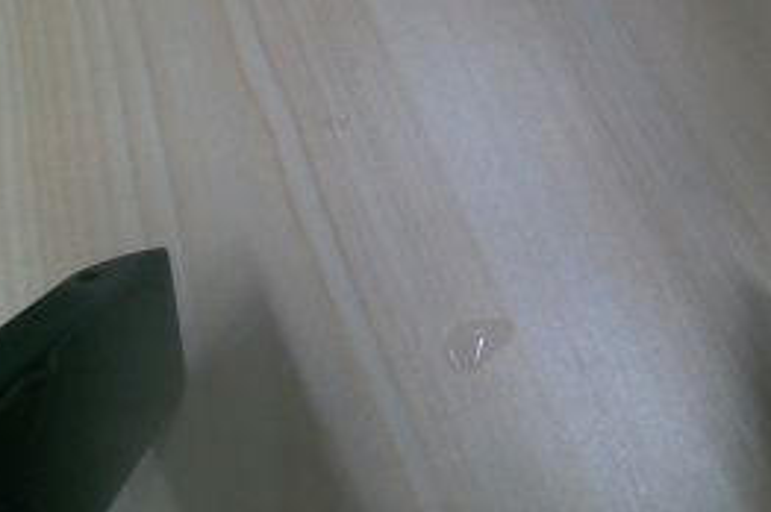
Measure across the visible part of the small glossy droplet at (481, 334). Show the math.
Physical size ≈ 1.0 cm
Edges: (452, 361), (501, 318)
Size in pixels = √((501 − 452)² + (361 − 318)²) = 65 px
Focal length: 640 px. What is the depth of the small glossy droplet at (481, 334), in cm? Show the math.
Depth = focal length × physical size ÷ size in pixels = 640 × 1.0 ÷ 65 = 9.8 cm
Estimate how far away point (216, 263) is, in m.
0.105
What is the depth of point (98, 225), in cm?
10.9
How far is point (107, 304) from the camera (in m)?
0.067
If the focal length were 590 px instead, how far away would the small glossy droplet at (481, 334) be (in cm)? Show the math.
Depth = focal length × physical size ÷ size in pixels = 590 × 1.0 ÷ 65 = 9.1 cm
